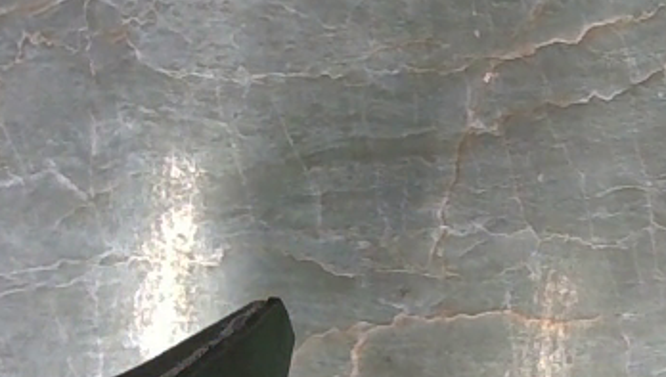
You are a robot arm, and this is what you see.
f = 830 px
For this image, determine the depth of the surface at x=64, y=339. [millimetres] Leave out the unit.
263
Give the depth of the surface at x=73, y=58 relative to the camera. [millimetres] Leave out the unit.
262
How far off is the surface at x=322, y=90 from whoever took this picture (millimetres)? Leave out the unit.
264
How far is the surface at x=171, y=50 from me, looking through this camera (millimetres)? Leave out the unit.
263
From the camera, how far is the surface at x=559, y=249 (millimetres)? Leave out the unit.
267
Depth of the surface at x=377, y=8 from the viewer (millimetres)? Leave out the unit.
264
